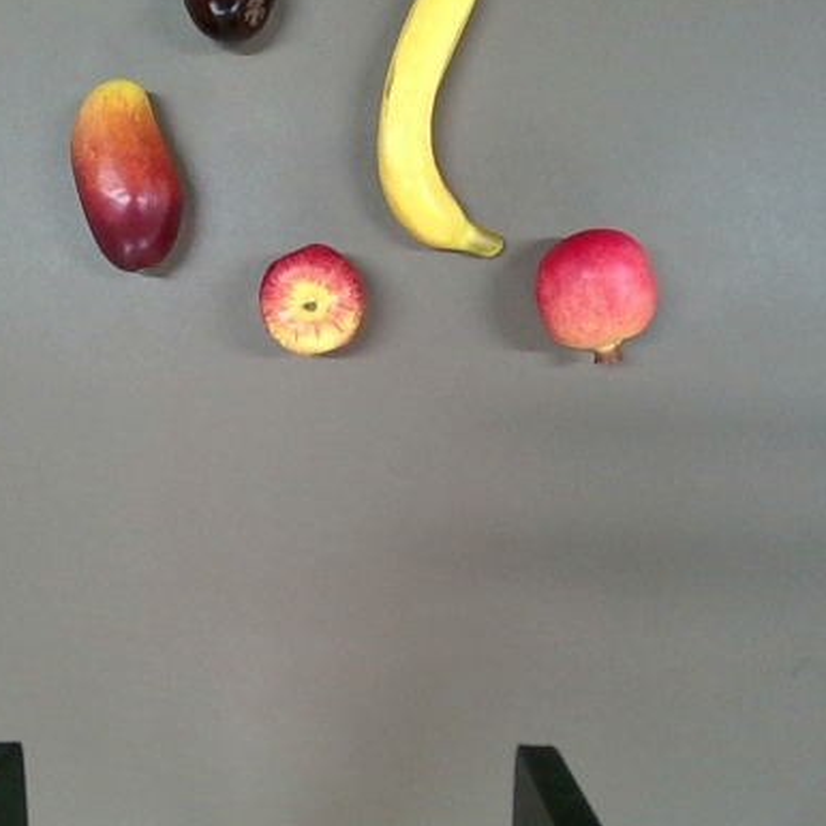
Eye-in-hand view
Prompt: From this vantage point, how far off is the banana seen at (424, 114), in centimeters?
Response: ~53.3 centimeters

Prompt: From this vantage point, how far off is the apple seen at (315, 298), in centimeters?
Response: ~53.4 centimeters

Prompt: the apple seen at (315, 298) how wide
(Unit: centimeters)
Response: ~6.8 centimeters

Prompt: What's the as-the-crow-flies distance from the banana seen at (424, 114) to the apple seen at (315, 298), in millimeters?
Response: ~138 millimeters

